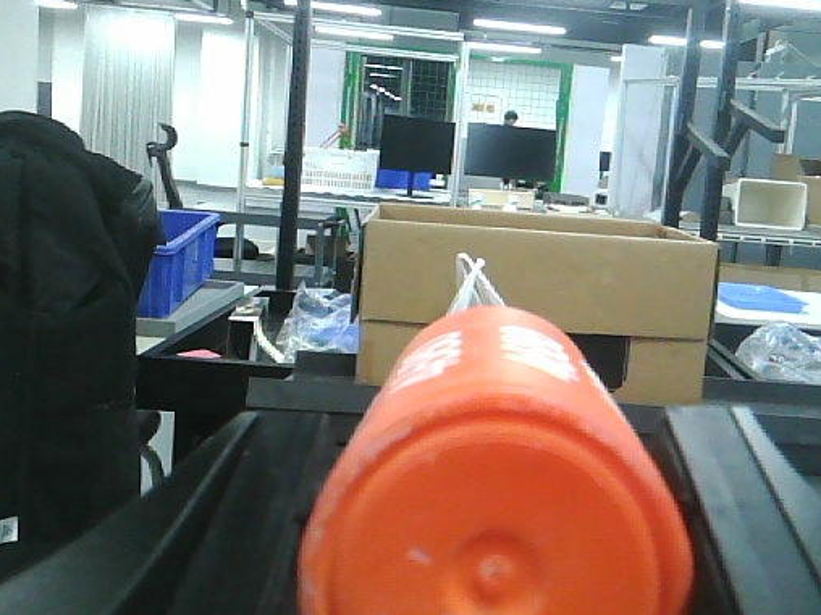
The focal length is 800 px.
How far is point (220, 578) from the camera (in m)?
0.075
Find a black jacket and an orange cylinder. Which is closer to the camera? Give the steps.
Black jacket: at (57, 334), depth: about 94.1 cm
Orange cylinder: at (500, 530), depth: about 8.0 cm
Compare the depths: 8.0 < 94.1
Closer to the camera: orange cylinder
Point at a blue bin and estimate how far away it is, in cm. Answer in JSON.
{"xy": [175, 262], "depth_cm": 143.0}
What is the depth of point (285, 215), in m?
1.870
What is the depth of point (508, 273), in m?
0.957
